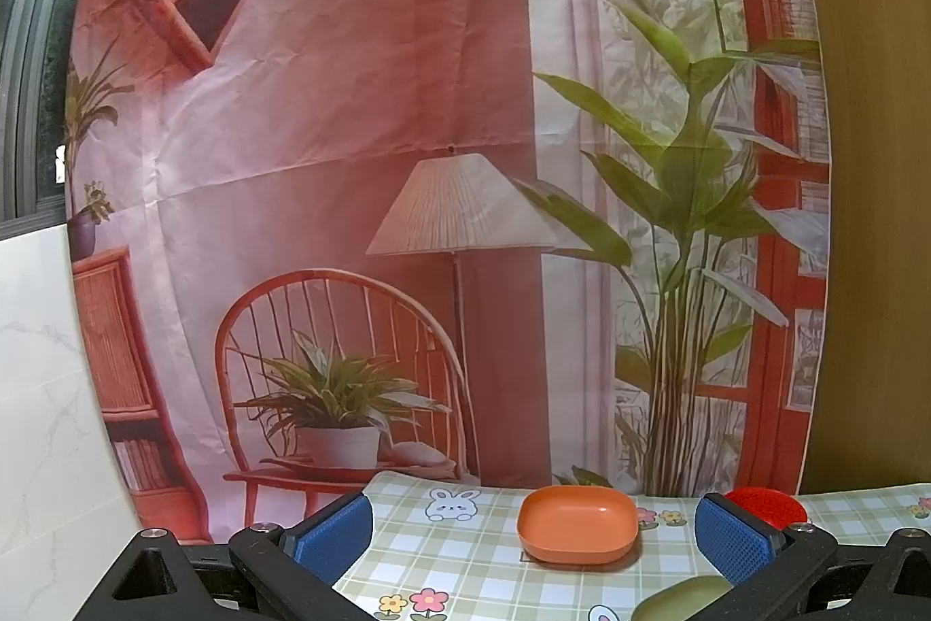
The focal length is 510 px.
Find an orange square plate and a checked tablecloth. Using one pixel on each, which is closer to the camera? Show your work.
Orange square plate: pixel (577, 524), depth ≈ 64.6 cm
Checked tablecloth: pixel (467, 584), depth ≈ 54.6 cm
Comparison: 54.6 < 64.6
Answer: checked tablecloth
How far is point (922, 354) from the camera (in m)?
0.627
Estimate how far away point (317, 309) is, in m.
0.672
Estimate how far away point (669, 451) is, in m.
0.738
